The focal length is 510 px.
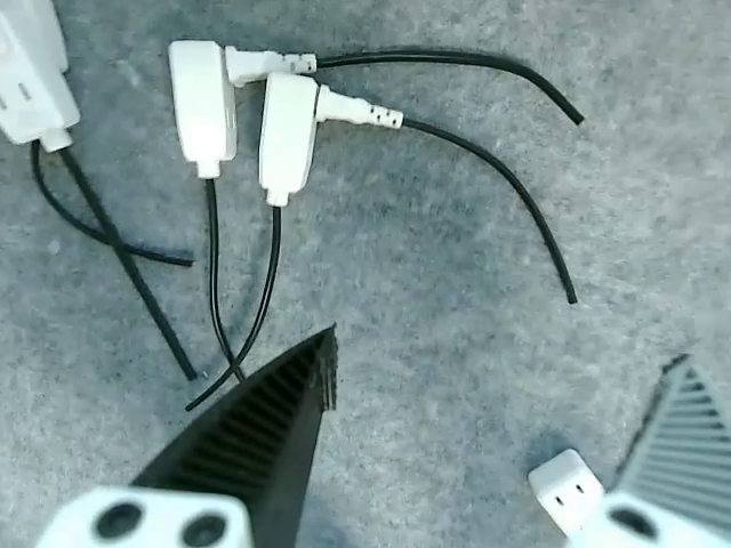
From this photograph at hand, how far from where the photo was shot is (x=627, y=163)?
211 millimetres

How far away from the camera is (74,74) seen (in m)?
0.218

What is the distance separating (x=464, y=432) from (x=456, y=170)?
0.121 m

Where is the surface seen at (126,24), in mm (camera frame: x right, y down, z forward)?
(-97, -101, 210)

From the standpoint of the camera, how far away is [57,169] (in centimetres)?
22.9

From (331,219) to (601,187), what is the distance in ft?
0.371

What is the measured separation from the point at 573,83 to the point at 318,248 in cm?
12.3

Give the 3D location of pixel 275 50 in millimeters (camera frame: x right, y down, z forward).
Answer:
(-36, -90, 209)

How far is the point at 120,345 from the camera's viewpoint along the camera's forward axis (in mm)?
246

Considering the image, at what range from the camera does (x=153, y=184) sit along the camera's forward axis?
0.740 ft

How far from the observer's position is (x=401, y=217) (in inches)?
8.72

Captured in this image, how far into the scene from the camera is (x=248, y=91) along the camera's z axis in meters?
0.217

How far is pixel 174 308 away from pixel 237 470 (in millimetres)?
167

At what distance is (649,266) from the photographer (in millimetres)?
220
